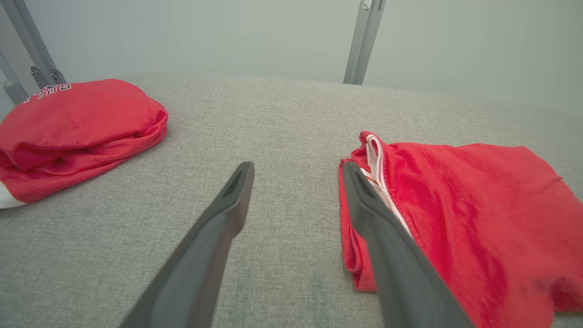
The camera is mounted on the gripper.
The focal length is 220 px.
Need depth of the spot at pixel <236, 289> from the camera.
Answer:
14.5 cm
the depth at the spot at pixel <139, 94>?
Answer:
25.7 cm
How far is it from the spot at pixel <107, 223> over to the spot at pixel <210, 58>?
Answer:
64.9 cm
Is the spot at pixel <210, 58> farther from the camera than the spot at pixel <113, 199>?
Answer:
yes
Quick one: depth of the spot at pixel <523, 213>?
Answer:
16.9 cm
